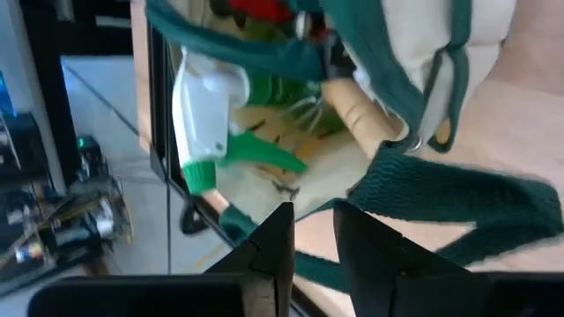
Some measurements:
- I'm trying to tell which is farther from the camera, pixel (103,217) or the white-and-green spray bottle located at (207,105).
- pixel (103,217)
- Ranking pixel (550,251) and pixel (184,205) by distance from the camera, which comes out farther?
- pixel (184,205)
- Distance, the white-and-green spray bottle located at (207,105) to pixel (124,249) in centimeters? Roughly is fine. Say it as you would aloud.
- five hundred six centimetres
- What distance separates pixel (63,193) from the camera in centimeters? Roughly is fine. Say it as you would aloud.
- seventy-four centimetres
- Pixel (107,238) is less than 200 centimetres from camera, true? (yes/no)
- no
